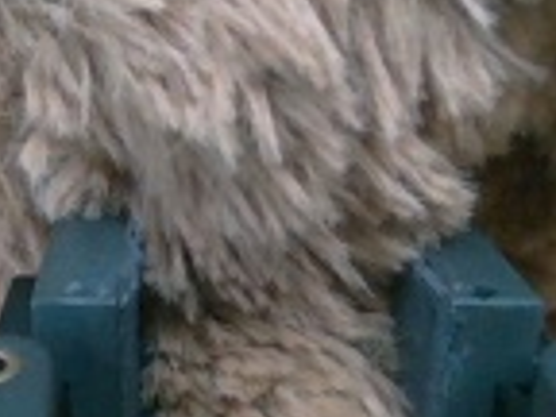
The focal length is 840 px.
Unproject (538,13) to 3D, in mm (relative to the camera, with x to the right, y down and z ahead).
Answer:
(25, -19, 85)

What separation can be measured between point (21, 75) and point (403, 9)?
0.123ft

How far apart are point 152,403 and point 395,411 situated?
0.95 inches

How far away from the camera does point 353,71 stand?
8.1 centimetres

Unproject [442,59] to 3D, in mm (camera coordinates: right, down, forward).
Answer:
(15, -14, 82)

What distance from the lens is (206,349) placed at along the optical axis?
8.6cm

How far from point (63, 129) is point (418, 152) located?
3.5 centimetres

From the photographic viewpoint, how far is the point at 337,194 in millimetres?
84

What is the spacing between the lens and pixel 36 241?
0.297 ft

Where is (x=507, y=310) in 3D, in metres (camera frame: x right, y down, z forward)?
(0.020, 0.009, 0.077)

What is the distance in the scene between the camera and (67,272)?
0.251 ft

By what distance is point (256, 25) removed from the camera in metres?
0.077

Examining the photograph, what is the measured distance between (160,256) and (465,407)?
0.032 m

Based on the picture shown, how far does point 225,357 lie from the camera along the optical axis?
86mm

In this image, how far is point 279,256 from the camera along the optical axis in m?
0.085

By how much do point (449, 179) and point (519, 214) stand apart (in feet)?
0.068

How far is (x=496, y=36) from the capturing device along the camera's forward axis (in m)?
0.084
